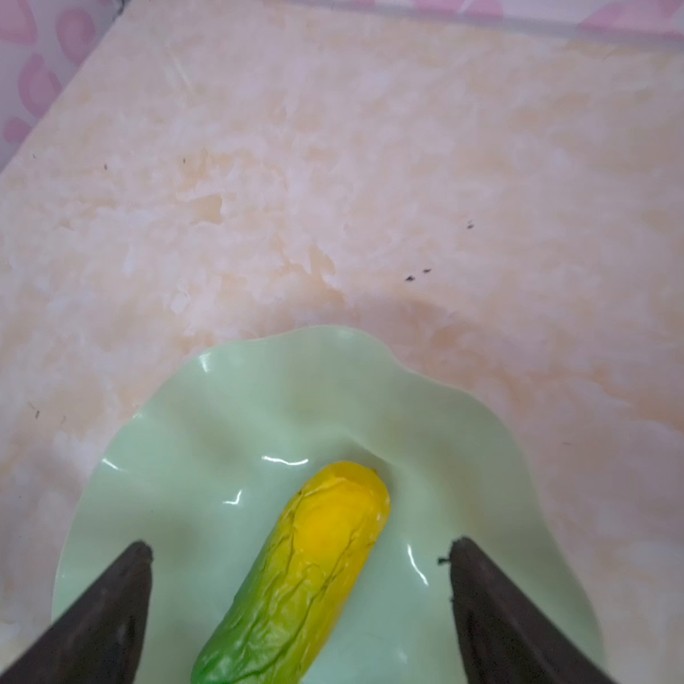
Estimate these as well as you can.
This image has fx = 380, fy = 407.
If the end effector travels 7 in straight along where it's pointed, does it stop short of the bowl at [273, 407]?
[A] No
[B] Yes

[A]

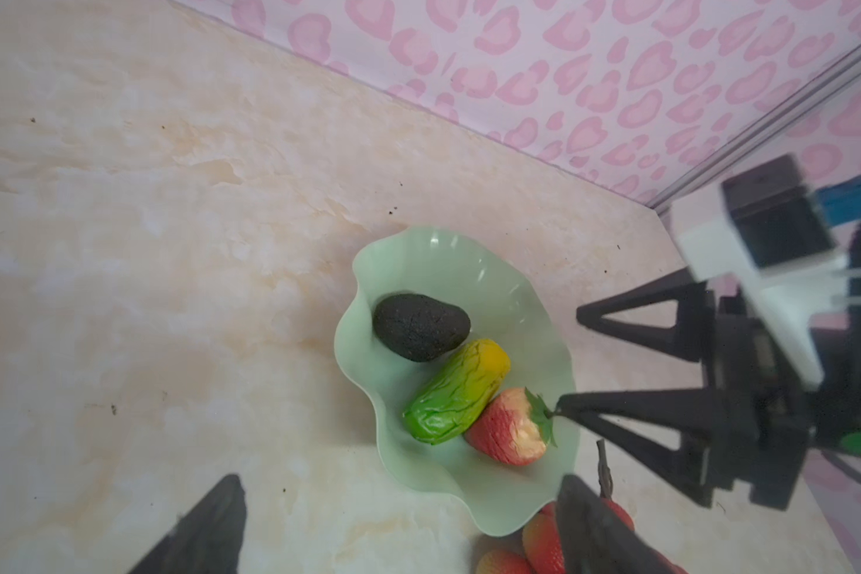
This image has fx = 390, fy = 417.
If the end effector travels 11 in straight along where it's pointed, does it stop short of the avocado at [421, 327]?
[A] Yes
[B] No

[B]

